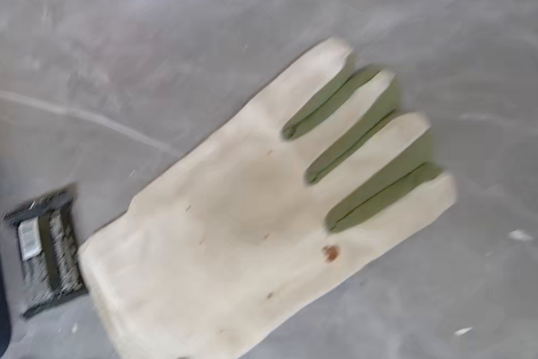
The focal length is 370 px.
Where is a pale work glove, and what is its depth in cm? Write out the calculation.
Position in the image: (250, 220)
Endpoints: (104, 325), (405, 111)
Size in pixels = sqrt((405 - 104)**2 + (325 - 111)**2) = 369 px
Real size ~ 25.1 cm
Depth = focal length * real size / size in pixels = 370 * 25.1 / 369 = 25.2 cm
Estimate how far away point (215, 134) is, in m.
0.28
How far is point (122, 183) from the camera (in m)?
0.29
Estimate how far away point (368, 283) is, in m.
0.24
